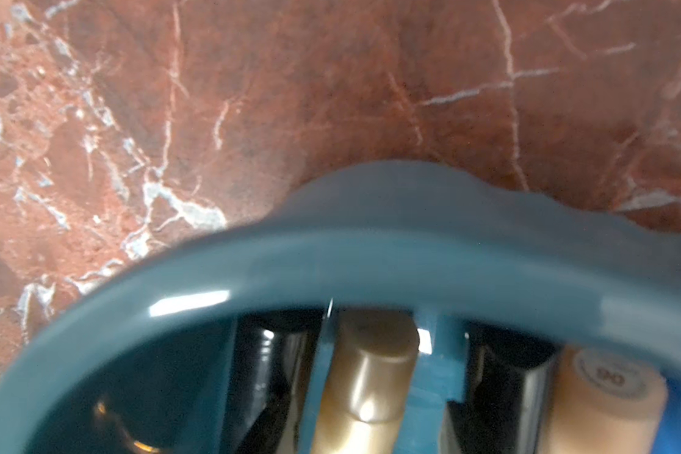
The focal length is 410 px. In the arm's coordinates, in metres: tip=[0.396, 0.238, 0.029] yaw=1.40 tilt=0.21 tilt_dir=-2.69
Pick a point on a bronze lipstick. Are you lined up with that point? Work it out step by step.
Bronze lipstick: pixel (364, 399)
Going straight down, the gripper lands at: (367, 417)
Offset right in the picture ≈ 0.000 m
Offset up in the picture ≈ 0.006 m
Picture right, in the arm's axes = (cos(yaw), sin(yaw)) = (cos(1.40), sin(1.40)) = (0.170, 0.985)
Picture up, in the arm's axes = (-sin(yaw), cos(yaw)) = (-0.985, 0.170)
Move = offset right × picture right + offset up × picture up = 0.000 × (0.170, 0.985) + 0.006 × (-0.985, 0.170) = (-0.006, 0.001) m
New position = tip + move = (0.396, 0.238) + (-0.006, 0.001) = (0.390, 0.239) m
Distance to move = √((-0.006)² + 0.001²) = 0.006 m
Lined up (within 0.02 m)? 0.006 < 0.02, so yes
